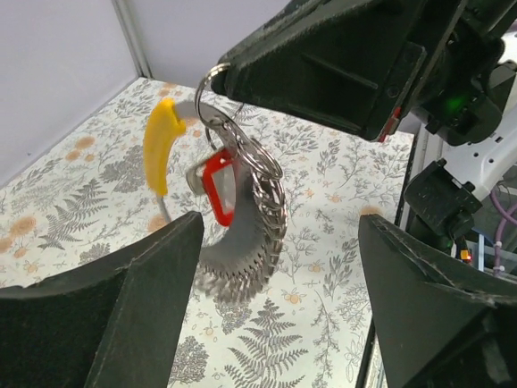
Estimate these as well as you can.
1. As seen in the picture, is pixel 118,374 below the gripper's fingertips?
Yes.
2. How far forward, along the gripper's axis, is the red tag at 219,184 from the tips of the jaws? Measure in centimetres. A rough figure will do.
The red tag at 219,184 is 1 cm ahead.
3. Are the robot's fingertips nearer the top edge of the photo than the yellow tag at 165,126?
No.
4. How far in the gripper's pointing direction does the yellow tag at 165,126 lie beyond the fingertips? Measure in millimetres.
43 mm from the fingertips.
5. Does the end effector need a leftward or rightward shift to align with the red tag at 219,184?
Going by the photo, left.
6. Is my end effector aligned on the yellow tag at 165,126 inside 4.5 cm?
no
